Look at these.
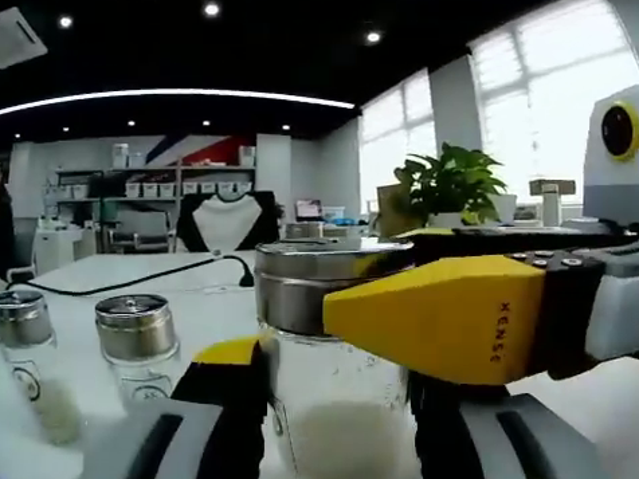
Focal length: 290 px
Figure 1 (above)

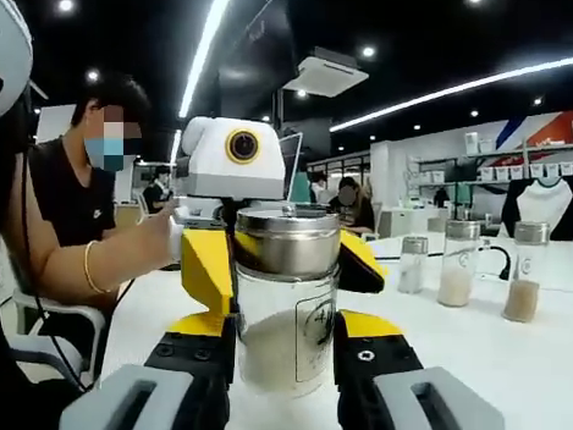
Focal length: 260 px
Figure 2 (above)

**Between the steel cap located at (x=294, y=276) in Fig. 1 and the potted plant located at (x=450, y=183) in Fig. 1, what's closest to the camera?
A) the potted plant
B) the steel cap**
B

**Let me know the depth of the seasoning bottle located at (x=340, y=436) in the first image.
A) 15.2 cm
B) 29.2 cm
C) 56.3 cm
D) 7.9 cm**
D

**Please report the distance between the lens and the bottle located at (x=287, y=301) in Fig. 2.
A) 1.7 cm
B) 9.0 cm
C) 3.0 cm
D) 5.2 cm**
B

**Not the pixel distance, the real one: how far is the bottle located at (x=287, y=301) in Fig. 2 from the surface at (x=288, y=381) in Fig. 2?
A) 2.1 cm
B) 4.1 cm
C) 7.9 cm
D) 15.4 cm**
B

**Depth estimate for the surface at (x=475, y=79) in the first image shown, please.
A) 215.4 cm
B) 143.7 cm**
A

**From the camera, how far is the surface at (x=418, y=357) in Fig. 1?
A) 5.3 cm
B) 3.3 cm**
A

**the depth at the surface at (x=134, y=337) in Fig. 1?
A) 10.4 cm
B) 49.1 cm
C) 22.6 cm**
A

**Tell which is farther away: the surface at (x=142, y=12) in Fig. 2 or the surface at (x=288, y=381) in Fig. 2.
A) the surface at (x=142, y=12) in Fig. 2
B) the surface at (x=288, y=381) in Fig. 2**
A

